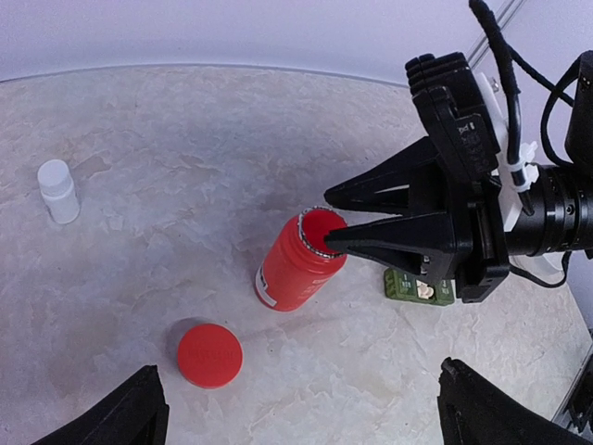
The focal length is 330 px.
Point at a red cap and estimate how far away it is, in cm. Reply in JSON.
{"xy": [208, 352], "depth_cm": 23.3}
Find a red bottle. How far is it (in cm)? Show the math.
Location: (299, 264)
Endpoints: (278, 236), (324, 282)
Span in pixels = √((324 - 278)² + (282 - 236)²) = 65 px
Real span ≈ 4.8 cm
Depth = focal length × real span / span in pixels = 330 × 4.8 / 65 = 24.4 cm
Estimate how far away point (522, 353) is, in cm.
37.3
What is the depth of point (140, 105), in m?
0.370
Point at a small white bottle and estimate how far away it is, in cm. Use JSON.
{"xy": [56, 184], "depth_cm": 21.7}
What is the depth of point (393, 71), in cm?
67.8
